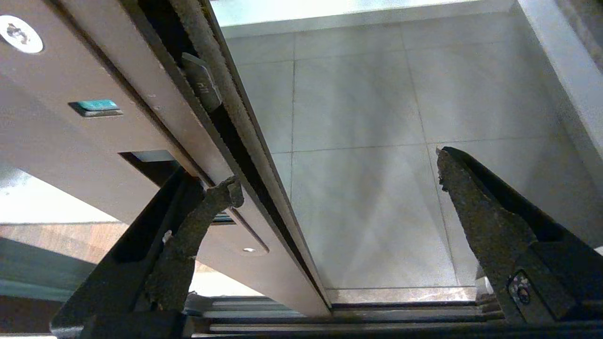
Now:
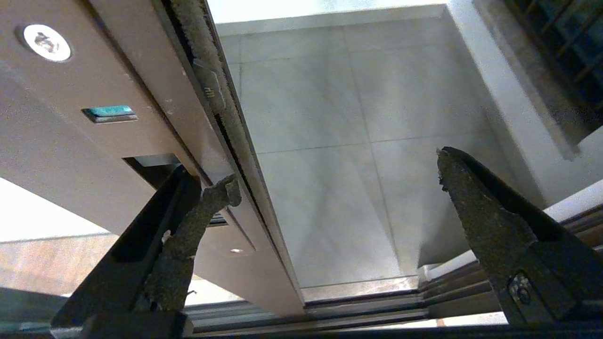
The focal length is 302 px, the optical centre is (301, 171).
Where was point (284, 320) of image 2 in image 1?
[333, 320]
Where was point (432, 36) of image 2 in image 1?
[498, 32]
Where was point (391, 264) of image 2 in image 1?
[447, 273]
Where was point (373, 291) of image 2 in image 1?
[426, 299]
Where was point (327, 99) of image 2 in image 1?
[382, 98]
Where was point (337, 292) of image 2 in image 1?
[387, 296]
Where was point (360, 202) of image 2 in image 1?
[415, 205]
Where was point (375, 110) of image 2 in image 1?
[433, 110]
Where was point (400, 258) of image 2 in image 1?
[456, 267]
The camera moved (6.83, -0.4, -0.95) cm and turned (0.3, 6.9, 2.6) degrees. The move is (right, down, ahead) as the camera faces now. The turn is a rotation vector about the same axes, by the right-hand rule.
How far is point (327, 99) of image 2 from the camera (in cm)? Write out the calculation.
Match in image 1: (382, 98)
Lens distortion: small
With the camera's turn undone = (382, 98) rotated by (-0.3, -6.9, -2.6) degrees = (341, 99)
Parallax in x = 341 - 327 = 14 px
Pixels from centre = 341 - 301 = 40 px
Depth = (focal length * move right - pixels from centre * move ahead) / parallax = (302 * 6.83 - 40 * (-0.95)) / 14 = (2062.66 - (-38)) / 14 = 2100.66 / 14 = 150.0 cm
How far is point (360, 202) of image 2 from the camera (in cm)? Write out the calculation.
Match in image 1: (415, 205)
Lens distortion: small
With the camera's turn undone = (415, 205) rotated by (-0.3, -6.9, -2.6) degrees = (377, 201)
Parallax in x = 377 - 360 = 17 px
Pixels from centre = 377 - 301 = 76 px
Depth = (focal length * move right - pixels from centre * move ahead) / parallax = (302 * 6.83 - 76 * (-0.95)) / 17 = (2062.66 - (-72.2)) / 17 = 2134.86 / 17 = 125.6 cm
